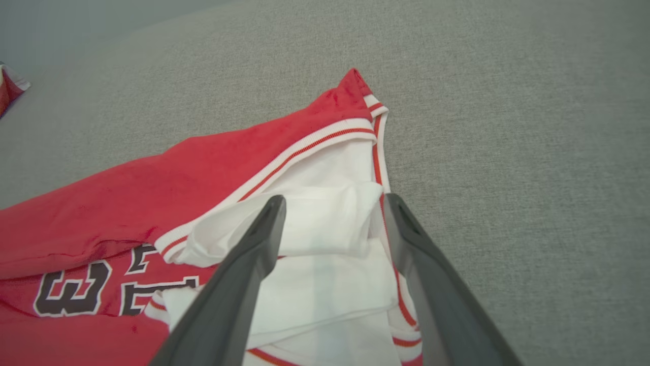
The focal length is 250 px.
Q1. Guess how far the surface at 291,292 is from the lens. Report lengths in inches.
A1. 5.6 inches.

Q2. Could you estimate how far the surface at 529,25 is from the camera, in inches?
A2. 8.0 inches.

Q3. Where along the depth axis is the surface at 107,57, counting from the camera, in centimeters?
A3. 33.8 centimeters.

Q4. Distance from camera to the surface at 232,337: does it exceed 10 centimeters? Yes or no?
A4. No.

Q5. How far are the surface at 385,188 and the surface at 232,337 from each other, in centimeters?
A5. 11.9 centimeters.

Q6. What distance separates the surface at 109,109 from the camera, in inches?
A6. 10.6 inches.

